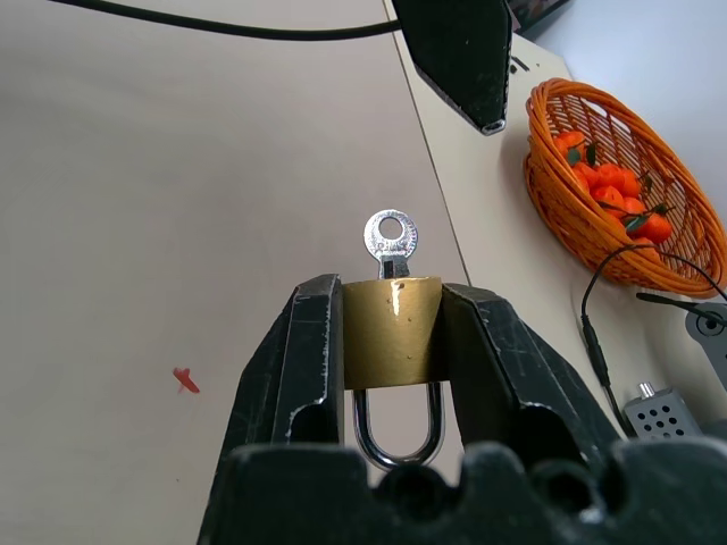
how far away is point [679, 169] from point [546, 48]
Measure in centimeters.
36.8
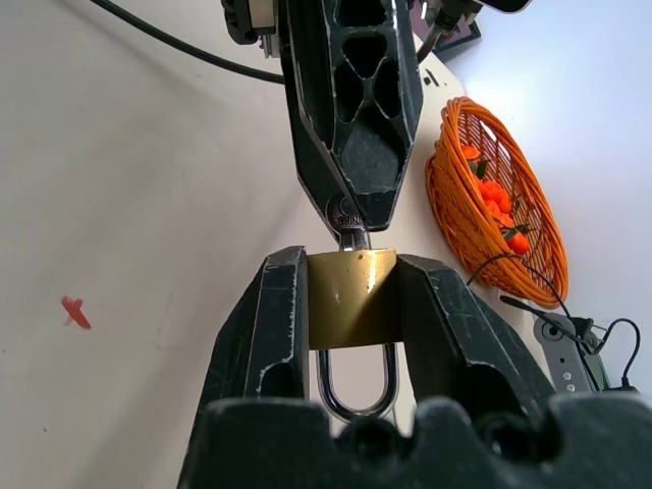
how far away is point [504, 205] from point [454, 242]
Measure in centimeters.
13.1
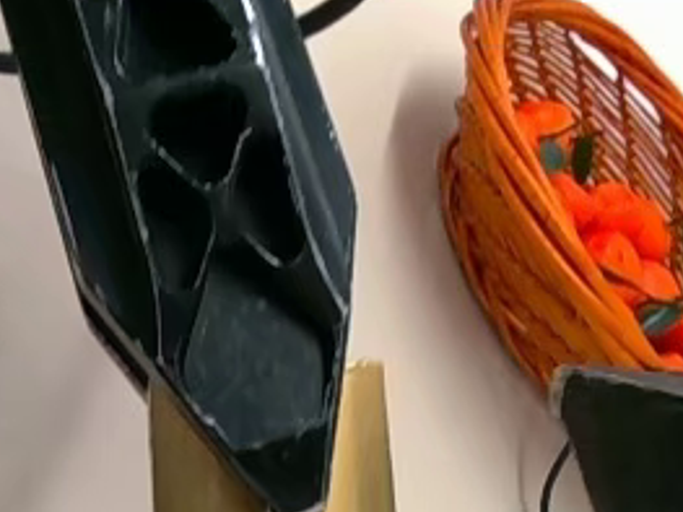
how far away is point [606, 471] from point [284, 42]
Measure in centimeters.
5.1
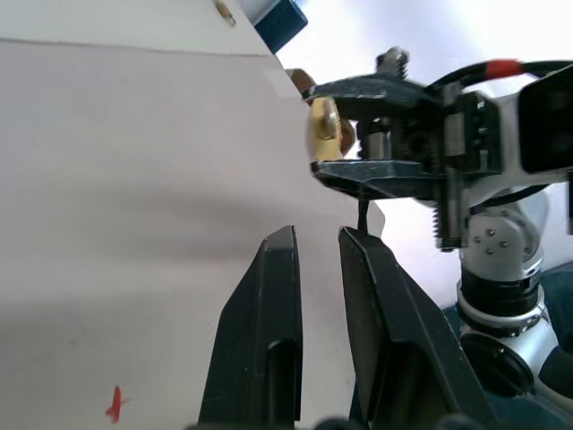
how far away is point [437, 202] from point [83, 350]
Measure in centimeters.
18.6
